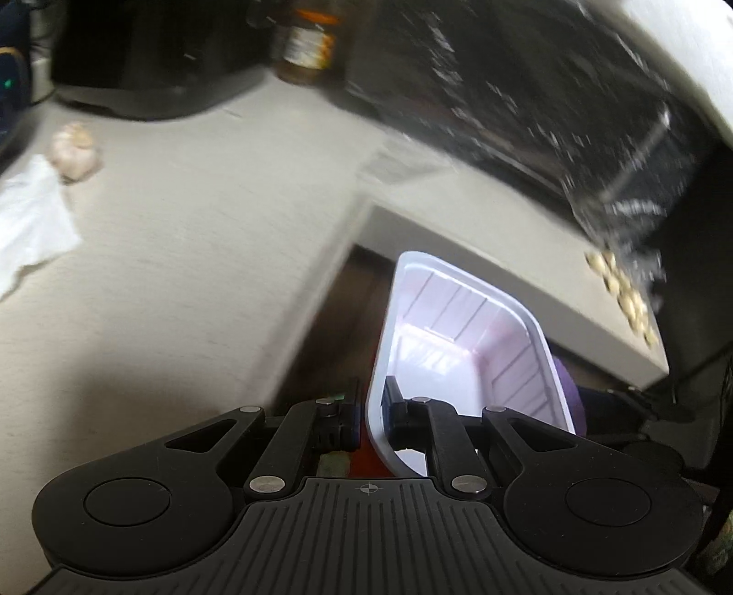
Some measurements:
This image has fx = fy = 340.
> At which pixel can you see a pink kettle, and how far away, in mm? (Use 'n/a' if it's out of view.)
n/a
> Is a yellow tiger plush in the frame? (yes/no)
no
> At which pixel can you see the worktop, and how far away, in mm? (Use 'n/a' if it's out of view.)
(192, 238), 212 millimeters
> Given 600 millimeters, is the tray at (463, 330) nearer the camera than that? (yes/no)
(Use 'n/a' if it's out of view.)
yes
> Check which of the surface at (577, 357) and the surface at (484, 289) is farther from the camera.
the surface at (577, 357)
